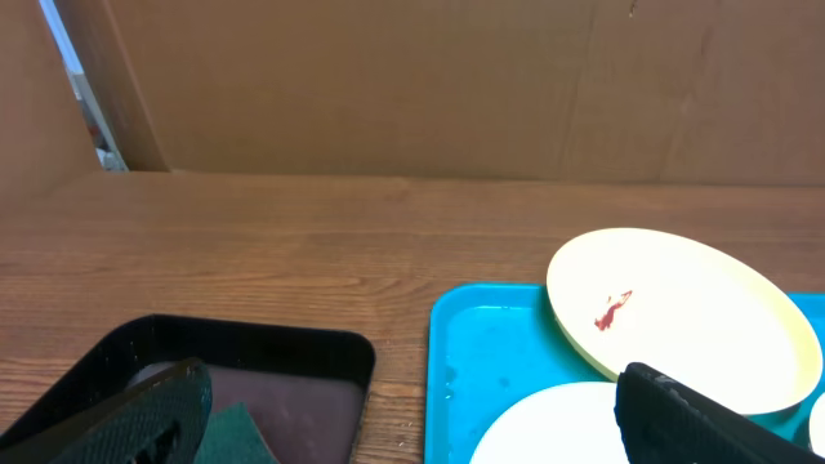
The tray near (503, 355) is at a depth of 0.318 meters.
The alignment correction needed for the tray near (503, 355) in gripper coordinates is 0.069 meters to the right and 0.151 meters down.
